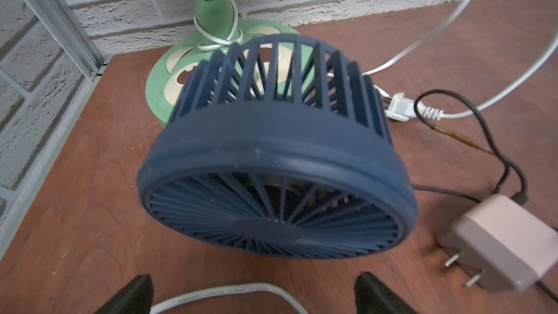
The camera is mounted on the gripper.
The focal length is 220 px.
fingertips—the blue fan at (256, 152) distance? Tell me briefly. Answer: 6.2 centimeters from the fingertips.
